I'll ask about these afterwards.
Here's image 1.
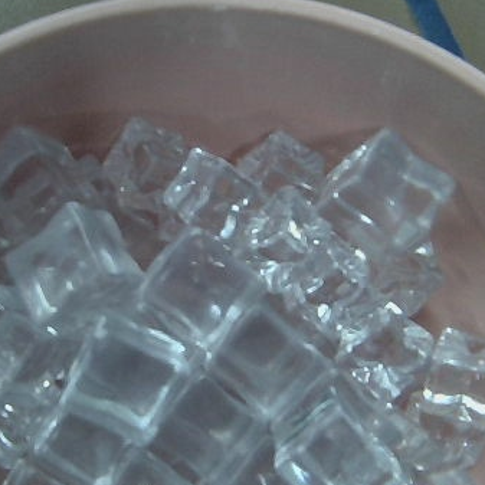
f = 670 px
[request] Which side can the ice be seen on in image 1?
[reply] right
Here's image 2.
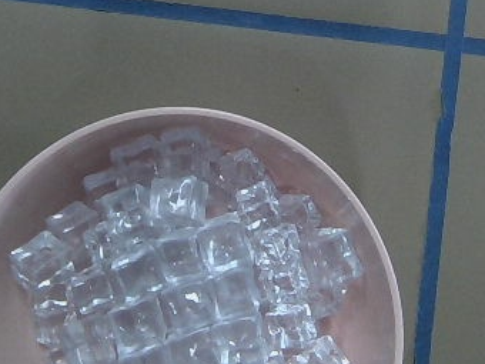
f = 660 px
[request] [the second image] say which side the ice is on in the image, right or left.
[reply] left
